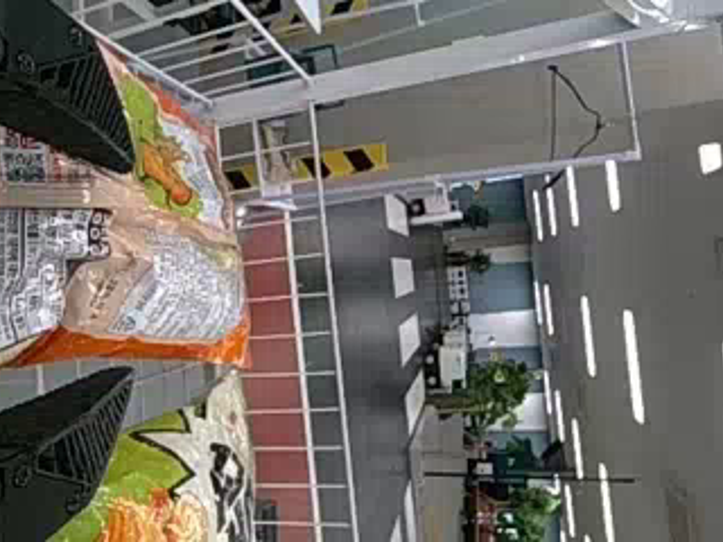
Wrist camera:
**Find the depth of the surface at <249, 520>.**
0.29 m

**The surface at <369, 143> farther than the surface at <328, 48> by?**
0.40 m

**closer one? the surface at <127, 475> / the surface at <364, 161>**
the surface at <127, 475>

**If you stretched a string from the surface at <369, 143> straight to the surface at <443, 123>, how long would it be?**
0.30 m

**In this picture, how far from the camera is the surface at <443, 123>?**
1.91 m

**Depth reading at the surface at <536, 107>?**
1.84 m

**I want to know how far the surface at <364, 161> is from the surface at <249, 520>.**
1.79 m

